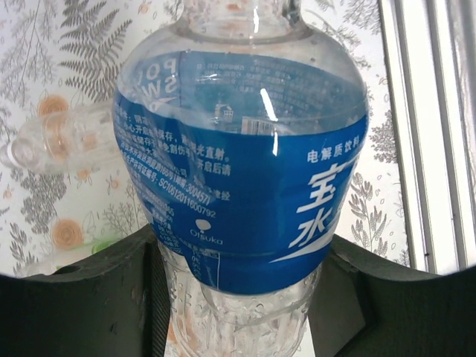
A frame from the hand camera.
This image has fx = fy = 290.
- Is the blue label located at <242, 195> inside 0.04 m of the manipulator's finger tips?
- Nope.
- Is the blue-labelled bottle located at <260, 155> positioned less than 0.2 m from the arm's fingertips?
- Yep.
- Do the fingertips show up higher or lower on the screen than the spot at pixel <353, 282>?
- Higher.
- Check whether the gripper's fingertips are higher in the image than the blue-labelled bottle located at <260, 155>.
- Nope.
